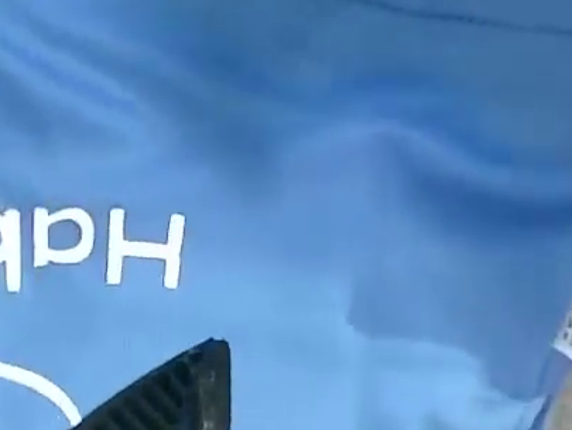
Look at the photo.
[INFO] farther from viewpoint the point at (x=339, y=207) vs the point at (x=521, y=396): The point at (x=521, y=396)
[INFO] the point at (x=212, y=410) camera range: 12.1 centimeters
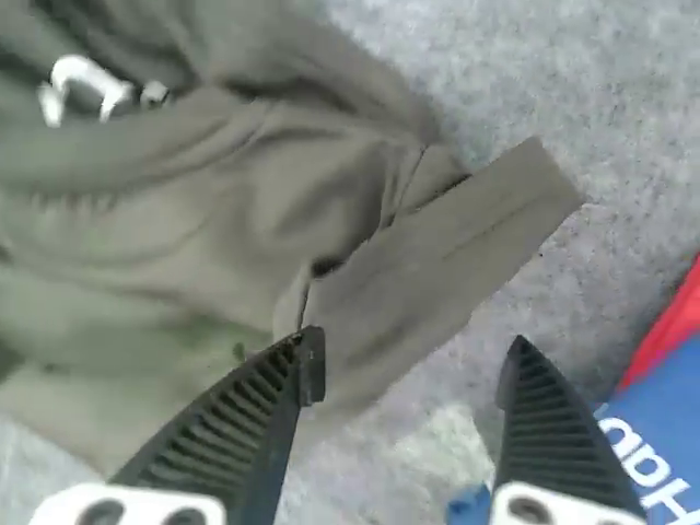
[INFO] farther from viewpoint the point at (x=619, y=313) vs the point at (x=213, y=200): The point at (x=619, y=313)
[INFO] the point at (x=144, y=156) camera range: 17.0 centimeters
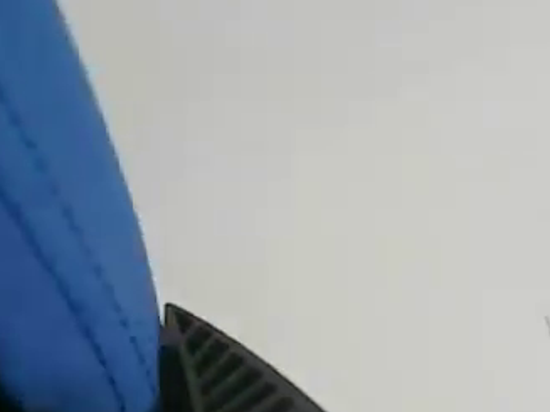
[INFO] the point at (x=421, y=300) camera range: 47.8 centimeters
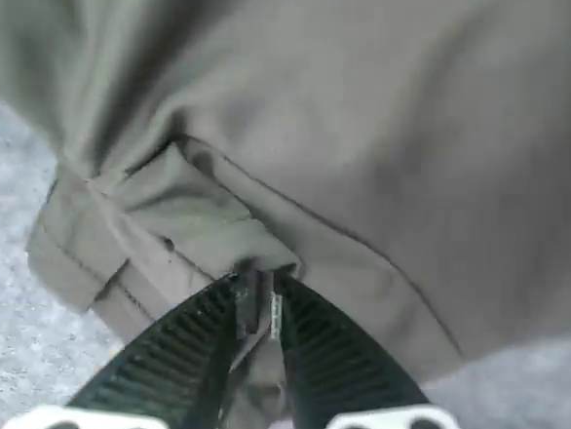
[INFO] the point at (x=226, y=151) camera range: 13.0 centimeters
